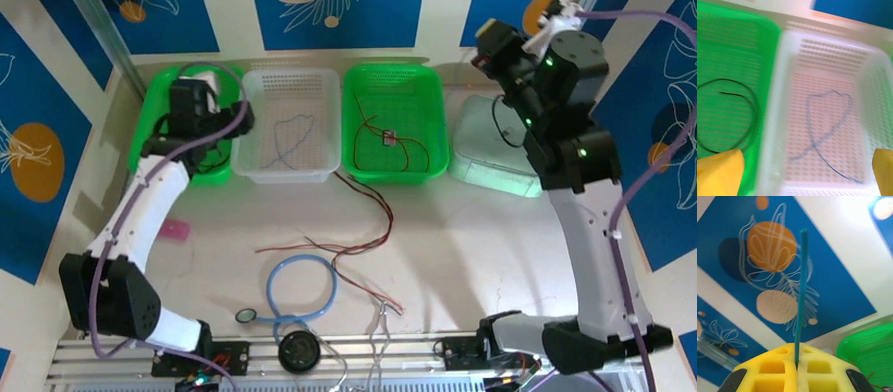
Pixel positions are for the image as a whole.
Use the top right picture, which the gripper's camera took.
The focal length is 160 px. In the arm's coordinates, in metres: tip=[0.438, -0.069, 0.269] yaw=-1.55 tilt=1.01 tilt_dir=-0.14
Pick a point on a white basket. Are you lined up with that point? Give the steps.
White basket: at (878, 90)
Where the gripper would land if lowered straight down: (775, 181)
Gap right in the image: about 0.218 m
Gap up in the image: about 0.192 m
Image right, in the arm's axes = (cos(yaw), sin(yaw)) = (cos(-1.55), sin(-1.55)) = (0.021, -1.000)
Image up, in the arm's axes = (-sin(yaw), cos(yaw)) = (1.000, 0.021)
Move = gap right * image right + gap up * image up = 0.218 * (0.021, -1.000) + 0.192 * (1.000, 0.021) = (0.197, -0.214) m
New position = tip + move = (0.438, -0.069) + (0.197, -0.214) = (0.635, -0.283) m
Distance to move = sqrt(0.197^2 + (-0.214)^2) = 0.291 m
Lined up (within 0.02 m)? 0.291 >= 0.02, so no
